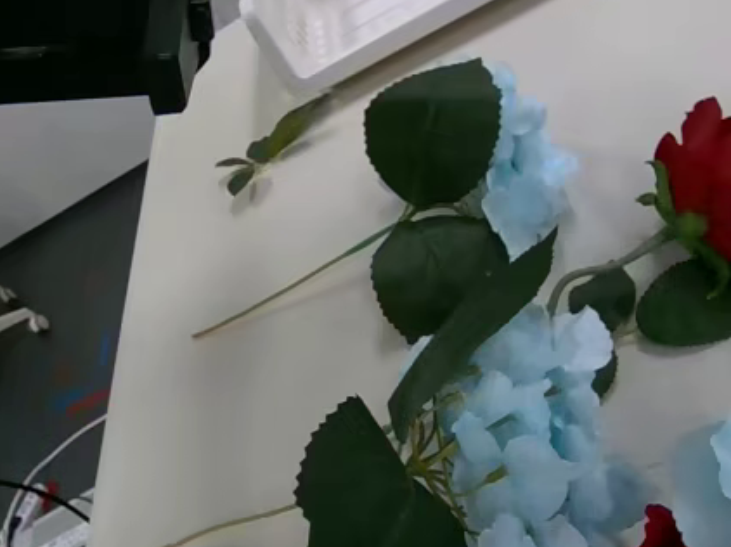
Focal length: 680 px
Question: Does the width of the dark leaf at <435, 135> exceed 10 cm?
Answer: no

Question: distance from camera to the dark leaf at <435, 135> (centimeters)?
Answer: 41.7 cm

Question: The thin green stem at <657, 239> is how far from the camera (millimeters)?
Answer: 372 mm

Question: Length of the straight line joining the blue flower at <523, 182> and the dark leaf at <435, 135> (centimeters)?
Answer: 6.1 cm

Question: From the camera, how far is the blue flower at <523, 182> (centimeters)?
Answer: 39.8 cm

